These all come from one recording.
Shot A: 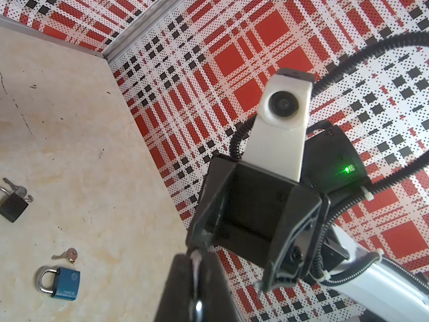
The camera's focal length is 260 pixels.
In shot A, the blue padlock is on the left.
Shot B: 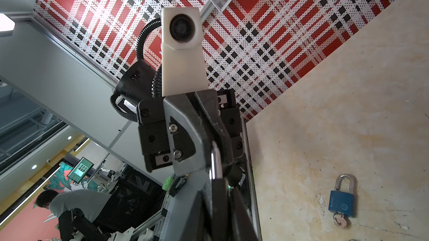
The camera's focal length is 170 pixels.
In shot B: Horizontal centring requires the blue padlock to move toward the left.
